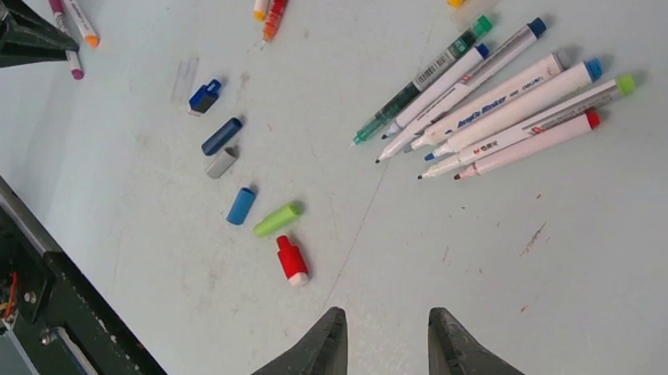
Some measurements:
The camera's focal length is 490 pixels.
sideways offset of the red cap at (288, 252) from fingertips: left by 7.3cm
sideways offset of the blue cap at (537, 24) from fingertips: right by 8.6cm
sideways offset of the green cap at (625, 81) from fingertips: right by 12.4cm
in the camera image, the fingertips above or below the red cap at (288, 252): below
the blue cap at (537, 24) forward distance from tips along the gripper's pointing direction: 20.0cm
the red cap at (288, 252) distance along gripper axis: 15.6cm
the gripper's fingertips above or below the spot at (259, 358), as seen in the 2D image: above
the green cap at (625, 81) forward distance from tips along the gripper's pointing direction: 15.2cm
